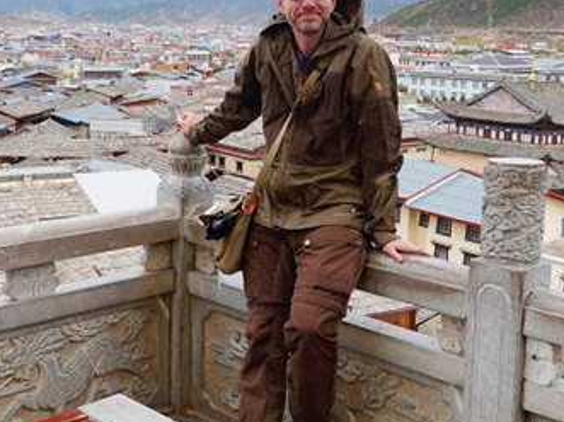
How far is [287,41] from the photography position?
11.1 ft

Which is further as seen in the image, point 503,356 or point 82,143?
point 82,143

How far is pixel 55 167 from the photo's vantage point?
2704cm

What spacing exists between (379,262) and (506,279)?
0.56m

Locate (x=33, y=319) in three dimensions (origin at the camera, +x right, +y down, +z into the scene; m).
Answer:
(-1.12, 0.48, 3.62)

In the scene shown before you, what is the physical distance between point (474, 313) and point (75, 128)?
4607 centimetres

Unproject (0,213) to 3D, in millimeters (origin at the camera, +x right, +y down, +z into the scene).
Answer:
(-5562, 59, 15716)

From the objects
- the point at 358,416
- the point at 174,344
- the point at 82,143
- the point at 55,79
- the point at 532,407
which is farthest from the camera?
the point at 55,79

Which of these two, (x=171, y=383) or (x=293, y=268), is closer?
(x=293, y=268)

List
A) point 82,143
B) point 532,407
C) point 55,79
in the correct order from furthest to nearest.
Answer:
point 55,79 → point 82,143 → point 532,407

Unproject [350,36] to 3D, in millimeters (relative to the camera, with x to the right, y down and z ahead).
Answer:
(272, -701, 3236)

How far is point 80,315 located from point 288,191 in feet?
4.09

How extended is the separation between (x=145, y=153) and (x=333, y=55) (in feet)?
103

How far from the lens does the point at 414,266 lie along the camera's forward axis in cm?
329

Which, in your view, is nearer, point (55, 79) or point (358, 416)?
point (358, 416)

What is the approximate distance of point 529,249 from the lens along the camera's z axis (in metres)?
3.01

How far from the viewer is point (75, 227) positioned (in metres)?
3.69

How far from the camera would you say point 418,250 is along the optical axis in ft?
11.1

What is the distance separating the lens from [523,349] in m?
3.09

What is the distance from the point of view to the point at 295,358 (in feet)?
10.7

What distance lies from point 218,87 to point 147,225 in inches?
2786

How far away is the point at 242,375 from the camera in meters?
3.49

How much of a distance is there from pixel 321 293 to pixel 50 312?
1319mm
